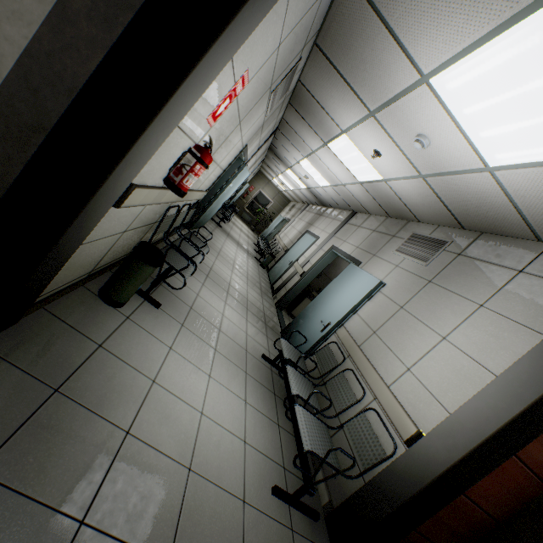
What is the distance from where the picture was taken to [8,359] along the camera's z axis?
5.12 feet

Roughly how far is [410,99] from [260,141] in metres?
3.98

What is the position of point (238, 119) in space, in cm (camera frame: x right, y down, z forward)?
(-33, -155, 276)

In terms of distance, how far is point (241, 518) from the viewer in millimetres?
1867

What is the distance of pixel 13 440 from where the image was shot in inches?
51.5

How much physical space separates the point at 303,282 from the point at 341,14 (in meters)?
5.30

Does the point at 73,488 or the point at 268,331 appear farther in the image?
the point at 268,331

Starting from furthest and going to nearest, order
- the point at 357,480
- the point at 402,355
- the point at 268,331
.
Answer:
the point at 268,331, the point at 402,355, the point at 357,480

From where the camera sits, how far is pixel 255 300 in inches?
245

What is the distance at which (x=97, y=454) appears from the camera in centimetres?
153

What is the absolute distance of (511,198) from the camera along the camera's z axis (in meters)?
2.58

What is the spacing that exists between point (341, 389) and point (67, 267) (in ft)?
9.80

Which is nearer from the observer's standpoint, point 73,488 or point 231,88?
point 73,488

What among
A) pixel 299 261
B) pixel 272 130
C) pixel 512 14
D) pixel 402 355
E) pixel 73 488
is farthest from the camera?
pixel 299 261

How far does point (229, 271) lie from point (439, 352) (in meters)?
4.69

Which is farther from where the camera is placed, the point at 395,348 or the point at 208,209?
the point at 208,209

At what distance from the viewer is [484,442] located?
1982 mm

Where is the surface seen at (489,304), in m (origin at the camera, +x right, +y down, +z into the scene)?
(2.17, 0.33, 2.70)

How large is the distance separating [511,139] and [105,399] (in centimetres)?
347

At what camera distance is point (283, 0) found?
154 centimetres

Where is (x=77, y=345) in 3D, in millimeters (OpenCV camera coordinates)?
(-1396, 535, 1955)

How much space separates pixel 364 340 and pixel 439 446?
1608 millimetres

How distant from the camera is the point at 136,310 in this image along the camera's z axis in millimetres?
2748
